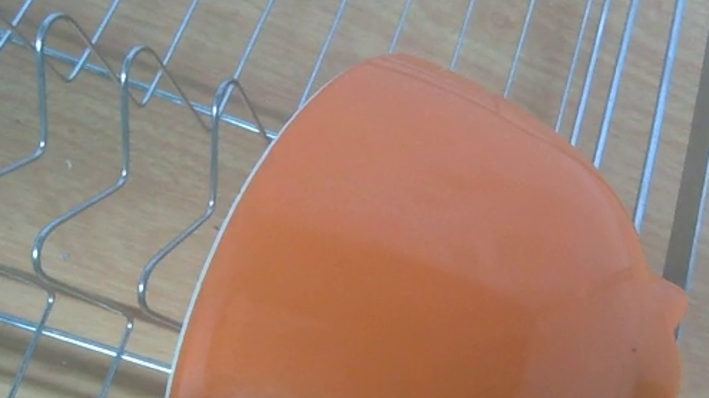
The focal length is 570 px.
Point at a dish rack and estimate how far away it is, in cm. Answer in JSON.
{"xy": [542, 22], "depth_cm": 32.3}
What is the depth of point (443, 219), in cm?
7.0
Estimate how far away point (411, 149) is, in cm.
7.3
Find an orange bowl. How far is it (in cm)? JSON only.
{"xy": [423, 387], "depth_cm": 6.6}
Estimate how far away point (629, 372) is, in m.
0.073
